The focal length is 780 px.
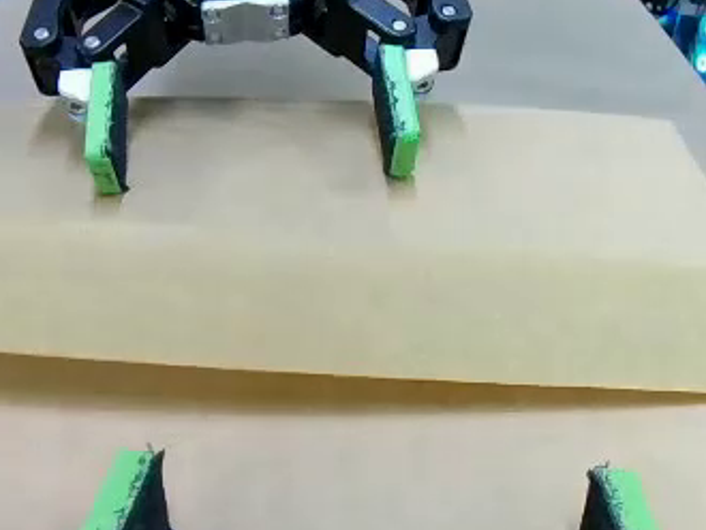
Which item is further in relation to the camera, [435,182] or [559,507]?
[435,182]

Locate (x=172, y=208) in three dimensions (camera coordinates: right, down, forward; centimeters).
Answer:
(-5.4, -1.7, 22.6)

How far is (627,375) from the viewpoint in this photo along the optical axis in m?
0.18

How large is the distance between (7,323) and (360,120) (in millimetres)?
139

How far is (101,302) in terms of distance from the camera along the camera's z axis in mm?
193

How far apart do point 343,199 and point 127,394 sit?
9.1cm

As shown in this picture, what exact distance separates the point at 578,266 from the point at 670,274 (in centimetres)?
2.8

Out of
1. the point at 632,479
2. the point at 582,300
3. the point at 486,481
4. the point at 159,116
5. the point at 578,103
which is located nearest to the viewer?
the point at 632,479

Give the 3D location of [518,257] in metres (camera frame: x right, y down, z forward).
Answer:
(0.046, -0.002, 0.214)

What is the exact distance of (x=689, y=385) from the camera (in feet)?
0.57

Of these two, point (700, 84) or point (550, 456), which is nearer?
point (550, 456)

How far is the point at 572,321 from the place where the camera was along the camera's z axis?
0.20 metres

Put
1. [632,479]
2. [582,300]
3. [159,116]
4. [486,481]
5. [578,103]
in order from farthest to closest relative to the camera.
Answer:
[578,103], [159,116], [582,300], [486,481], [632,479]

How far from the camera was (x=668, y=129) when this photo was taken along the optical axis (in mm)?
275

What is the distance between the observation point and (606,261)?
0.704 feet

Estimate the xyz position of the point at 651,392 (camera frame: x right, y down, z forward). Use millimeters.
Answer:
(71, 30, 175)

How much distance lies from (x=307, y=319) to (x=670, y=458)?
0.305 ft

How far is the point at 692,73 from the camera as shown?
0.56m

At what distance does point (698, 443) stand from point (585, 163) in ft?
0.40

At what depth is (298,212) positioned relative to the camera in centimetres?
22.7

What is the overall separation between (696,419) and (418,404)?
0.212 ft

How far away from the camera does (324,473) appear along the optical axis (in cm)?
15.1
